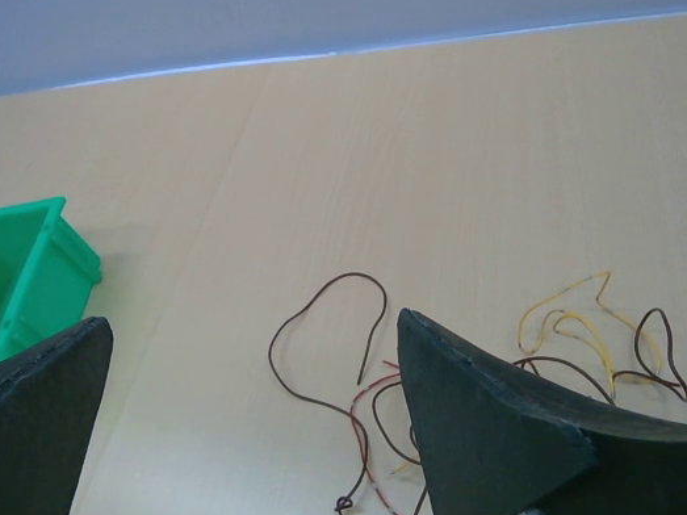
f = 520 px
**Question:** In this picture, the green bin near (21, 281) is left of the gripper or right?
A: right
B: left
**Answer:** B

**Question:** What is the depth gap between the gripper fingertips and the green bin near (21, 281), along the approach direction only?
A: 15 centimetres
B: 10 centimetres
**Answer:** A

